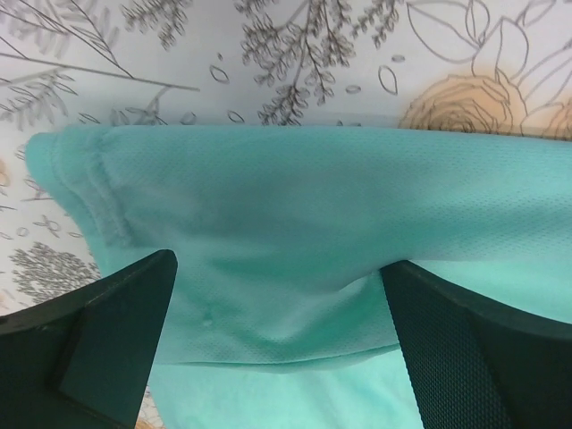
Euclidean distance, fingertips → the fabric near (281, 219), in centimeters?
The gap is 2.3 centimetres.
